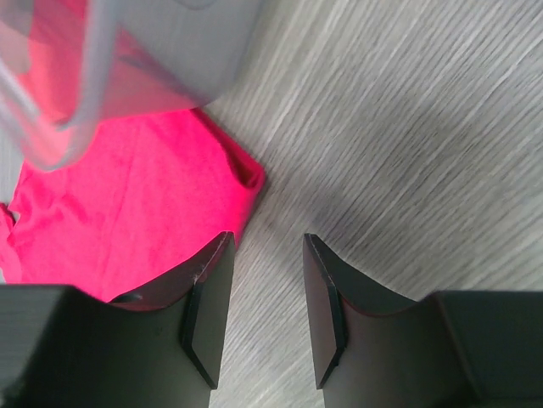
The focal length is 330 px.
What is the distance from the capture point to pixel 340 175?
0.478ft

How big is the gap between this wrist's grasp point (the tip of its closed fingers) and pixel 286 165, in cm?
4.0

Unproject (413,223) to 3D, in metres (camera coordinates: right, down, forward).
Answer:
(0.055, 0.008, 0.130)

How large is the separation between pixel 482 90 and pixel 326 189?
6.9cm

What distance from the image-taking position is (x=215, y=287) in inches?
4.17

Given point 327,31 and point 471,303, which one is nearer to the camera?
point 471,303

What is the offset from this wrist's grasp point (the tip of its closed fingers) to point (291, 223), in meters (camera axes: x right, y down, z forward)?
(0.012, -0.008, 0.017)

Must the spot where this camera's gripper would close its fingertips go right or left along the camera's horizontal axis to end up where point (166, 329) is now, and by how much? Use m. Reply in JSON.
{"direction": "left", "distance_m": 0.017}

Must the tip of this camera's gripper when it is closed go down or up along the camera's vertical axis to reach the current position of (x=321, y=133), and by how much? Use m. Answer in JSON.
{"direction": "up", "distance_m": 0.049}

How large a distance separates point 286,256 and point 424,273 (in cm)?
6.8

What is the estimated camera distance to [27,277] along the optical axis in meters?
0.48

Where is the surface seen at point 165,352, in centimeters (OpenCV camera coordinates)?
(-2.0, 2.8, 6.2)

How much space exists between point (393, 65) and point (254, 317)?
0.490 feet

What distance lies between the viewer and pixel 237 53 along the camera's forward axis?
0.547 feet

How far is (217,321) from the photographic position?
0.359 feet

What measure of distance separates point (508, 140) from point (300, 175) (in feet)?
0.27

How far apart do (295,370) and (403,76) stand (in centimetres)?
15.5

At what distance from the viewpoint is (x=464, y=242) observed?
119 mm

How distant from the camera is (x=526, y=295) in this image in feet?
0.12

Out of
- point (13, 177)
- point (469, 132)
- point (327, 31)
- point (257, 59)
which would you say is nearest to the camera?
point (469, 132)

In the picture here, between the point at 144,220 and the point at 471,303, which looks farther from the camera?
the point at 144,220

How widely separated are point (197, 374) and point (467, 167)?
0.355ft

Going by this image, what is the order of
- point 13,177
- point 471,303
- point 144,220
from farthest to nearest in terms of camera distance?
1. point 13,177
2. point 144,220
3. point 471,303

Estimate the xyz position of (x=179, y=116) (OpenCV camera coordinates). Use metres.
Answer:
(-0.056, -0.053, 0.200)

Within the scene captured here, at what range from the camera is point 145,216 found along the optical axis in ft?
0.82

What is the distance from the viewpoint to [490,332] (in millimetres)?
32

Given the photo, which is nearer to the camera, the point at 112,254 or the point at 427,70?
the point at 427,70
